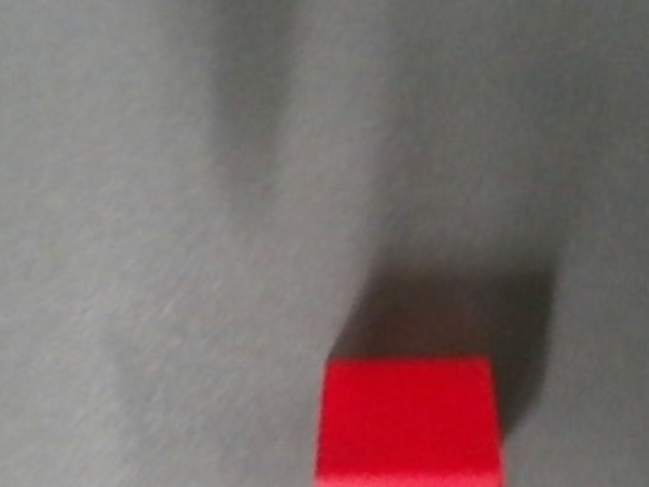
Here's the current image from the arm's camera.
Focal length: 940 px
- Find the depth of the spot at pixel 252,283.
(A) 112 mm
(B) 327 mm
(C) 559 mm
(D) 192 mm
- D
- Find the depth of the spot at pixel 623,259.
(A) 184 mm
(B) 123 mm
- A
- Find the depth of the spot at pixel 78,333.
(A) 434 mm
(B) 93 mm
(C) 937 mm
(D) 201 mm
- D
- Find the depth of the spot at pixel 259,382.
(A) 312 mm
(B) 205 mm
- B
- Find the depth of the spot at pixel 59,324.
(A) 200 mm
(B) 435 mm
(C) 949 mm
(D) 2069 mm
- A
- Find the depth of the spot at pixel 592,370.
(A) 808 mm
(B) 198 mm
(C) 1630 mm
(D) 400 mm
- B
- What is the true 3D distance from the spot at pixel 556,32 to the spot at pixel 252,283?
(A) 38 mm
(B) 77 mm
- B
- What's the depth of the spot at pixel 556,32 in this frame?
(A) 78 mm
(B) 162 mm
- B
